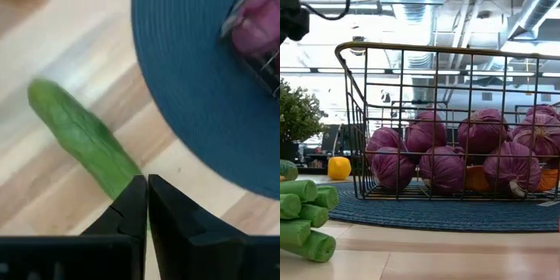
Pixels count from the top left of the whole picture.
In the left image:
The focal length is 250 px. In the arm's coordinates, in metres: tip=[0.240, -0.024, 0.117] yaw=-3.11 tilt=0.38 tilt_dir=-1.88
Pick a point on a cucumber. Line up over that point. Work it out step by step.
Cucumber: pixel (83, 143)
Spot straight below the gripper: (119, 165)
Offset right in the image: about -0.030 m
Offset up in the image: about 0.020 m
Image right, in the arm's axes = (cos(yaw), sin(yaw)) = (cos(-3.11), sin(-3.11)) = (-1.000, -0.032)
Image up, in the arm's axes = (-sin(yaw), cos(yaw)) = (0.032, -1.000)
Move = offset right * image right + offset up * image up = -0.030 * (-1.000, -0.032) + 0.020 * (0.032, -1.000) = (0.031, -0.019) m
Goal = tip + move = (0.240, -0.024) + (0.031, -0.019) = (0.271, -0.043) m
Distance to move = sqrt(0.031^2 + (-0.019)^2) = 0.036 m
Lined up to begin with (within 0.02 m)? 0.036 >= 0.02, so no
